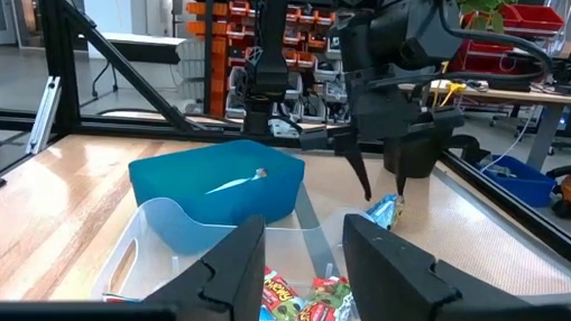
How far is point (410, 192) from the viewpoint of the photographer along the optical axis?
1.805 ft

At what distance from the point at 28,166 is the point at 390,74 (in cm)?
51.2

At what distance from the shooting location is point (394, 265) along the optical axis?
74 mm

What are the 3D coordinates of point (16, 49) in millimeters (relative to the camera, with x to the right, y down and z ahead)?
(-3195, -1312, 4153)

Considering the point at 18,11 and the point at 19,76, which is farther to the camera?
the point at 18,11

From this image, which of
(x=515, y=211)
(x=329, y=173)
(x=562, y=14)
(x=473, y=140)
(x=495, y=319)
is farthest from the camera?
(x=562, y=14)

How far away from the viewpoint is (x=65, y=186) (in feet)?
1.53

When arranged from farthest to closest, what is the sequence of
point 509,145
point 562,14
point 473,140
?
point 562,14
point 509,145
point 473,140

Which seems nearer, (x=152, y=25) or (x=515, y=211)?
(x=515, y=211)

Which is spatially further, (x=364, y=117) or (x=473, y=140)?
(x=473, y=140)

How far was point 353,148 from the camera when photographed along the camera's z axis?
42.2 centimetres

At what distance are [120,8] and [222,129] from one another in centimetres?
405.9

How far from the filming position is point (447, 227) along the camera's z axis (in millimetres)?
462

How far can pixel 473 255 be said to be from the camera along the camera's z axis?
408 mm

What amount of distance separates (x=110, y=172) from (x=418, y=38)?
44.2 cm

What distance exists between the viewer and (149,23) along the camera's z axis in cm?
415.5

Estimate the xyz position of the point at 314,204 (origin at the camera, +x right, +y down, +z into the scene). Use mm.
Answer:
(39, 60, 491)

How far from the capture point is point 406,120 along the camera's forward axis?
0.36m

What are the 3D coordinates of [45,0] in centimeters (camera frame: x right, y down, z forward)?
(-39.4, -26.2, 57.7)

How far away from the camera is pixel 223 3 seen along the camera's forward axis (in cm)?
224.7

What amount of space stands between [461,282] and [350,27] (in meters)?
0.35

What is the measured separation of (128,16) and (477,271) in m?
4.53

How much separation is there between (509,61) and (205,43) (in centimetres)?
292.1
